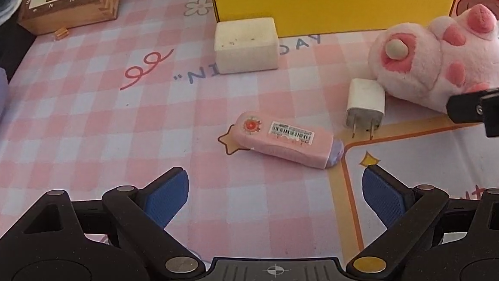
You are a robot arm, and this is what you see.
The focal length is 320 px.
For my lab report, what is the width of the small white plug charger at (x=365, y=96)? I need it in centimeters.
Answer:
roughly 2.6 centimeters
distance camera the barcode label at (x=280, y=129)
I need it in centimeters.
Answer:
About 21.2 centimeters from the camera.
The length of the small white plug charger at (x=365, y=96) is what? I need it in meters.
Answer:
I'd put the small white plug charger at (x=365, y=96) at 0.037 meters.
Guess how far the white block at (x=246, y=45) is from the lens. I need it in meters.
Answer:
Approximately 0.258 meters.
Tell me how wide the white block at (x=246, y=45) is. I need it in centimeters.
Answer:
Roughly 5.2 centimeters.
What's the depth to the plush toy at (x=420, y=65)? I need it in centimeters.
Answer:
Around 19.9 centimeters.
